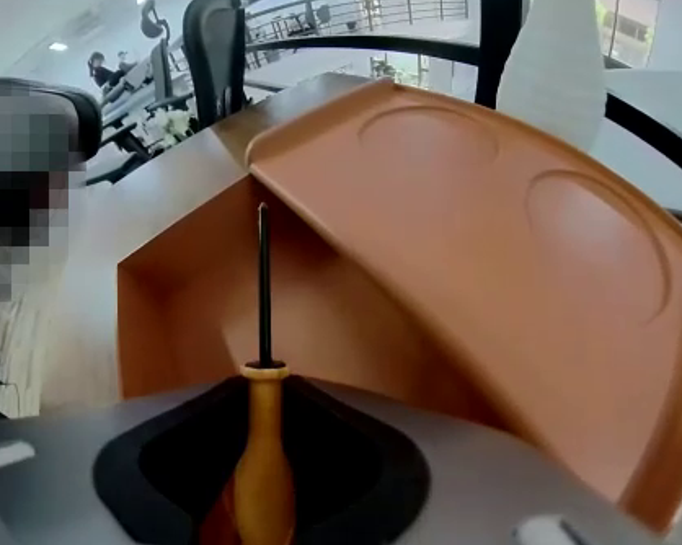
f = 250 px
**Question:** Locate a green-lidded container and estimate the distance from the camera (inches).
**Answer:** not in this picture

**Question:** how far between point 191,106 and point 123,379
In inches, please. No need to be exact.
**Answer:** 46

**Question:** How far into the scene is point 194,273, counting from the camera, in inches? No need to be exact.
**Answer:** 6

